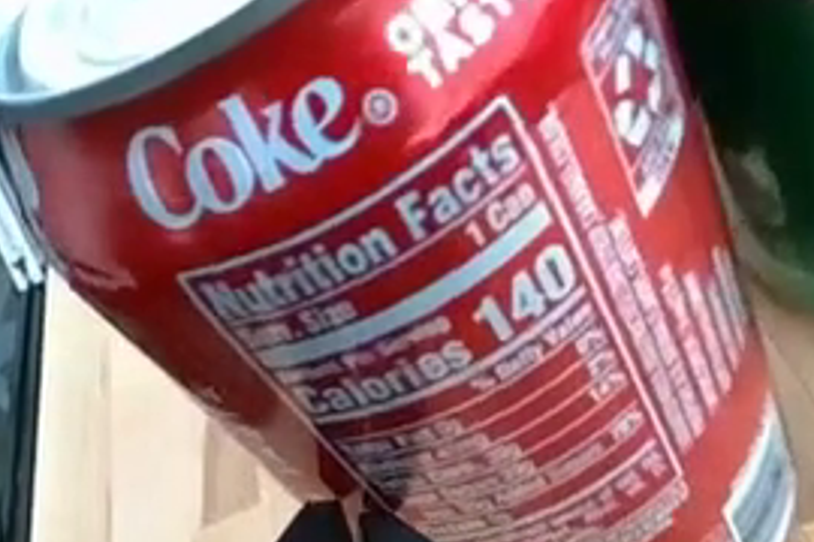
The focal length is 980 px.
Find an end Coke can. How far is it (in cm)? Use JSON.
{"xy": [399, 257], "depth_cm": 7.9}
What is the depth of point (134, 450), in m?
0.512
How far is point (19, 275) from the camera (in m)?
0.651
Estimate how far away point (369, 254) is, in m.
0.079
